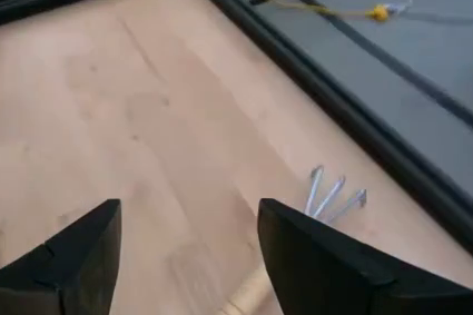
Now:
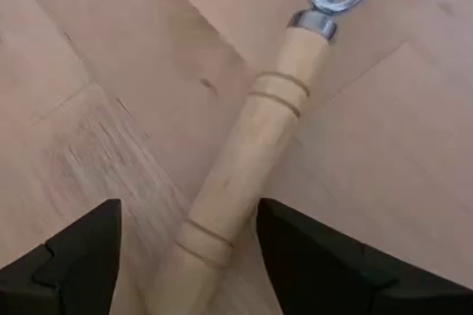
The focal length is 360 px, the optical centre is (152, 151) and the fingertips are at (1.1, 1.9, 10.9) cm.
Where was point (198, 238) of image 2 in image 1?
[232, 310]
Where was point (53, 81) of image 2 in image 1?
[173, 227]
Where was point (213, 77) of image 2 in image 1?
[253, 242]
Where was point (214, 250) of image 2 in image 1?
out of view
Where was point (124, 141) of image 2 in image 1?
[205, 264]
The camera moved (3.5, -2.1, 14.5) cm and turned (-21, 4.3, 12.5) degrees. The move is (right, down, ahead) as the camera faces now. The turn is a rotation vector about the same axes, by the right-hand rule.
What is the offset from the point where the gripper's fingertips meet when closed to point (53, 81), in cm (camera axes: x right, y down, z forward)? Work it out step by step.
Same point in image 1: (173, 227)
Lens distortion: small
Corrected for the turn = (173, 227) rotated by (21, -4.3, -12.5) degrees = (147, 91)
Parallax in x = 147 − 53 = 94 px
Pixels from centre = 147 − 152 = -5 px
Depth = (focal length × move right − pixels from centre × move ahead) / parallax = (360 × 3.5 − (-5) × 14.5) / 94 = (1260 − (-72.5)) / 94 = 1332.5 / 94 = 14.2 cm
Right of the camera = (x − centre x) × depth / focal length = (53 − 152) × 14.2 / 360 = -3.9 cm
Down from the camera = (y − centre y) × depth / focal length = (81 − 151) × 14.2 / 360 = -2.8 cm
From the fingertips = (right, down, depth) − fingertips = (-3.9, -2.8, 14.2) − (1.1, 1.9, 10.9) = (-5.0, -4.7, 3.3) cm
Is that point where the fingertips would close? no
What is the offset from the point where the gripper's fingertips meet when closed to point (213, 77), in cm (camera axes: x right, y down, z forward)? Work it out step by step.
Same point in image 1: (253, 242)
Lens distortion: small, but the shift is too small to rely on once the turn is undone
Estimated depth ≈ 13.5 cm
Right of the camera = (x − centre x) × depth / focal length = (213 − 152) × 13.5 / 360 = 2.3 cm
Down from the camera = (y − centre y) × depth / focal length = (77 − 151) × 13.5 / 360 = -2.8 cm
From the fingertips = (right, down, depth) − fingertips = (2.3, -2.8, 13.5) − (1.1, 1.9, 10.9) = (1.2, -4.7, 2.6) cm
Is that point where the fingertips would close? no
